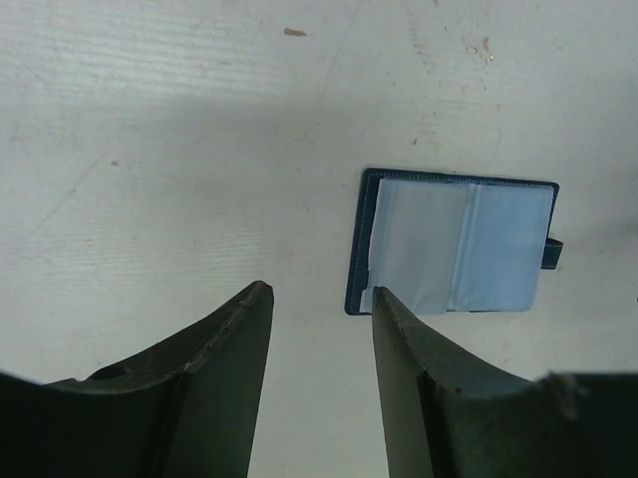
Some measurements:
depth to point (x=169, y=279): 26.8 cm.
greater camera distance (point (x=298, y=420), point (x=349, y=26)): Point (x=298, y=420).
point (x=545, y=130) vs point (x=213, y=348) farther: Point (x=545, y=130).
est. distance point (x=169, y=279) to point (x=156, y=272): 0.9 cm.
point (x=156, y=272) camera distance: 26.4 cm.
